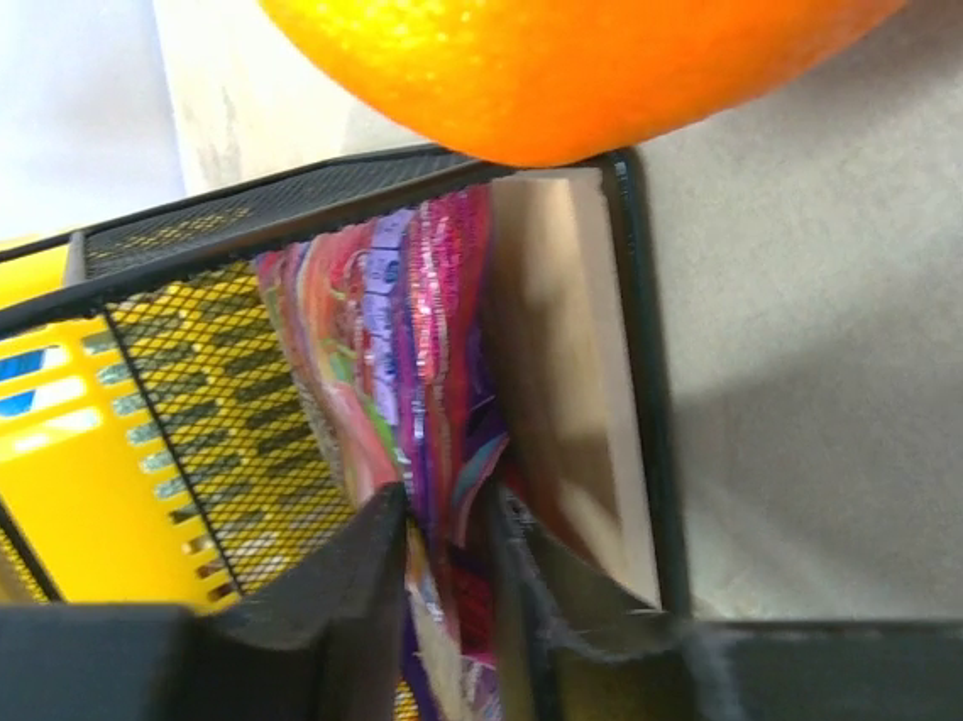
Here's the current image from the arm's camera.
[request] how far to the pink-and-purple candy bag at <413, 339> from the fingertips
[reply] Around 4.2 cm
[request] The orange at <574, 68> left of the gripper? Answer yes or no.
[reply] No
